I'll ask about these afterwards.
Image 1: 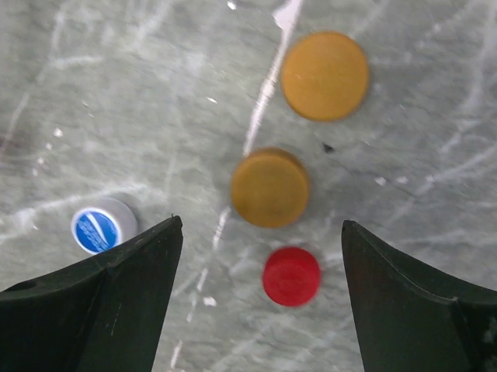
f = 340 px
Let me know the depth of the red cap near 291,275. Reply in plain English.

Seen from the camera, the red cap near 291,275 lies at a depth of 18.1 cm.

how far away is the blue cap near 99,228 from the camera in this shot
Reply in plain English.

The camera sees the blue cap near 99,228 at a depth of 18.6 cm.

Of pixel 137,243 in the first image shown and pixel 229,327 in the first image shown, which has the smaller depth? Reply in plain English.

Of pixel 137,243 in the first image shown and pixel 229,327 in the first image shown, the shallower in depth is pixel 137,243 in the first image shown.

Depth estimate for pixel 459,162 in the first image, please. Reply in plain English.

The distance from the camera to pixel 459,162 in the first image is 15.7 cm.

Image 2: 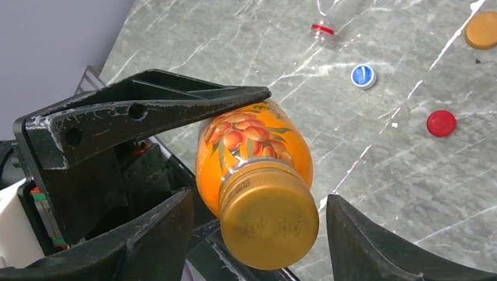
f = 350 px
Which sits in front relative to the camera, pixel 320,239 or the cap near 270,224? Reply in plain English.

Of pixel 320,239 and the cap near 270,224, the one in front from the camera's view is the cap near 270,224.

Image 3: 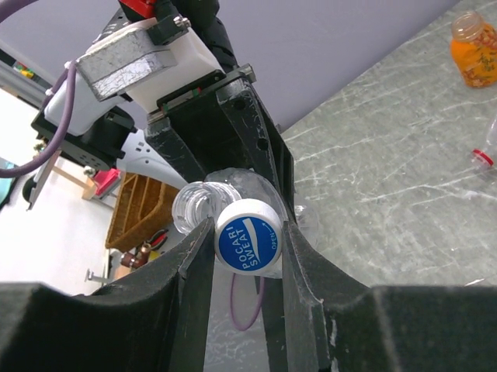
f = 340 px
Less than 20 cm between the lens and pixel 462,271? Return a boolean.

False

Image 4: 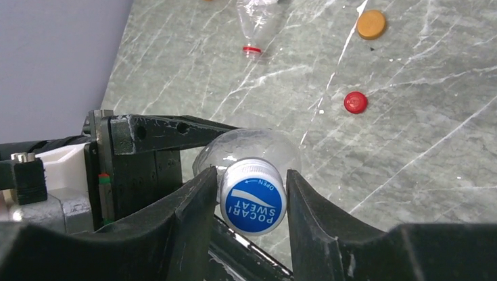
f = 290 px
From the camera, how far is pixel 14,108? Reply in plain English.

Along the camera's viewing axis, pixel 14,108 is 60.7 cm out.

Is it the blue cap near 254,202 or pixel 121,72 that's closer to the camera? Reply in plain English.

Weighing the blue cap near 254,202 against pixel 121,72 for camera distance, the nearer is the blue cap near 254,202.

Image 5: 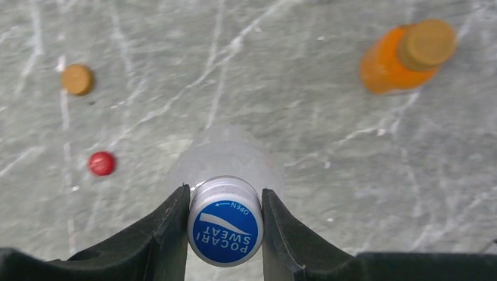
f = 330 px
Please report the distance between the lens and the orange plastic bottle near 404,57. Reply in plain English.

The orange plastic bottle near 404,57 is at a depth of 29.5 cm.

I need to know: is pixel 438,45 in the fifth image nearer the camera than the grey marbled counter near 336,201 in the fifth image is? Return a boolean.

True

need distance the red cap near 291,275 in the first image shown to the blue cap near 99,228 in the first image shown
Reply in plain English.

A string stretched from the red cap near 291,275 in the first image shown to the blue cap near 99,228 in the first image shown would measure 10.6 cm.

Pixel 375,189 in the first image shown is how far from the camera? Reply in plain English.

Measured from the camera, pixel 375,189 in the first image shown is 16.8 cm away.

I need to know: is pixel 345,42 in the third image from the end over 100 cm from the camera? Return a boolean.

False

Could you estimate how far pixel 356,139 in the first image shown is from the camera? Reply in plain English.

Measured from the camera, pixel 356,139 in the first image shown is 16.3 cm away.

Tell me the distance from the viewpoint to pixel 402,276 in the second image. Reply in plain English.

The z-distance from the camera to pixel 402,276 in the second image is 5.5 cm.

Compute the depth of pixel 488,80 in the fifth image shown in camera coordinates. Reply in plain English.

The distance between the lens and pixel 488,80 in the fifth image shown is 39.1 cm.

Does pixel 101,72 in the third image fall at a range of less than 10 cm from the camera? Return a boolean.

False

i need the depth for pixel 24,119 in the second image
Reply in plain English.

Pixel 24,119 in the second image sits 14.0 cm from the camera.

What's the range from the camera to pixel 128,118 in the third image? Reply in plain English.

The z-distance from the camera to pixel 128,118 in the third image is 54.2 cm.

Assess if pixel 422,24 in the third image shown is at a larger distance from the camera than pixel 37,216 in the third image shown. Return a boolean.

False

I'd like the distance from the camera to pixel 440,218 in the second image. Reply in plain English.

The z-distance from the camera to pixel 440,218 in the second image is 39.9 cm.

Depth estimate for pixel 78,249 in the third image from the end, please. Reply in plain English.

The depth of pixel 78,249 in the third image from the end is 300.9 cm.

